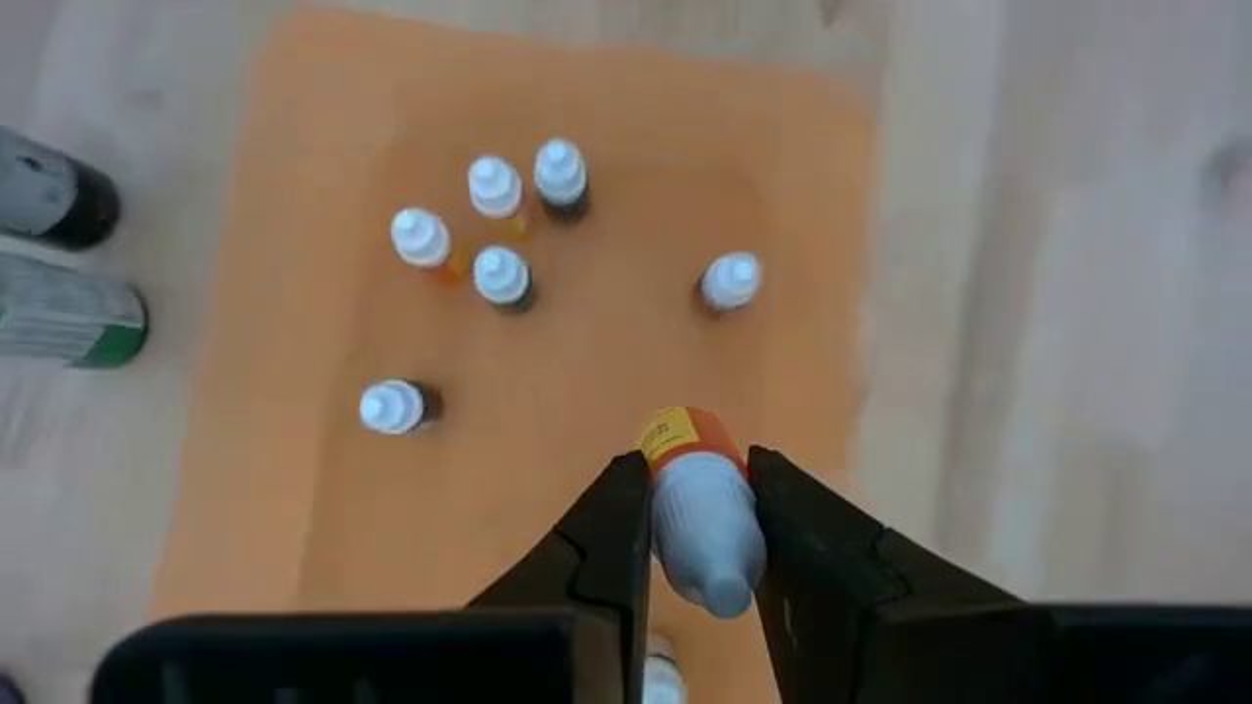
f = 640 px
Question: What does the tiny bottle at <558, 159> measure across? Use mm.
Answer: 16

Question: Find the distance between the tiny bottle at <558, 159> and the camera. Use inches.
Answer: 8.2

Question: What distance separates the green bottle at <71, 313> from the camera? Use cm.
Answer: 20.6

